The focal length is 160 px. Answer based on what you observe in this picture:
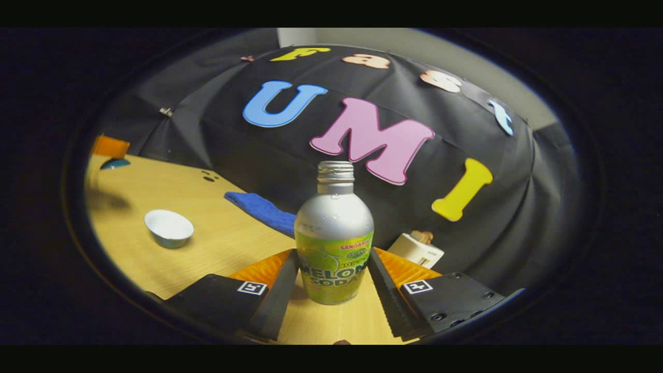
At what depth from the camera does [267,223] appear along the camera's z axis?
16.46 inches

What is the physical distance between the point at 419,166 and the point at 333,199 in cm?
50.6

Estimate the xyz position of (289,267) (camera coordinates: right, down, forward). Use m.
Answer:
(-0.033, 0.060, 0.108)

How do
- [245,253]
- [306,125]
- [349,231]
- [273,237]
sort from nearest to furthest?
1. [349,231]
2. [245,253]
3. [273,237]
4. [306,125]

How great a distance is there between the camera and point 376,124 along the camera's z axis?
0.48m

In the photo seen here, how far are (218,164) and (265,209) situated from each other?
40.8 cm

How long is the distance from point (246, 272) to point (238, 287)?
0.03m

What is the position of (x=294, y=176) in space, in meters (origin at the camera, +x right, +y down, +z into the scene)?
(-0.137, -0.094, 0.561)

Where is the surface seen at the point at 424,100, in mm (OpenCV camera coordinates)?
(390, -467, 416)

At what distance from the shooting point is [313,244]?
0.354ft

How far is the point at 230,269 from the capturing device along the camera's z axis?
0.18 metres

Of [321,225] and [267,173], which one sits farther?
[267,173]

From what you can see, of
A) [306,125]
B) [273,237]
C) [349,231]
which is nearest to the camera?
[349,231]

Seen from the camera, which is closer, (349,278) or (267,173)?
(349,278)

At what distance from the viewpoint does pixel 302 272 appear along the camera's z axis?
128 mm

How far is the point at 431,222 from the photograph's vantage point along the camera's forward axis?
0.52 metres

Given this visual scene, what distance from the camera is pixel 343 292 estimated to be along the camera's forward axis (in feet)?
0.40

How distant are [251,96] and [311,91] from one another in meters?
0.27

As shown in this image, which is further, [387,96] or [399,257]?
[387,96]

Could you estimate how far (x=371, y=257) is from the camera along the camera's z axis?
13.0 centimetres

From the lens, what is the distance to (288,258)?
121 millimetres

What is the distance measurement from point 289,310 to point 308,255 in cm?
14.2

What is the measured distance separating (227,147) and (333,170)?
69.4 cm
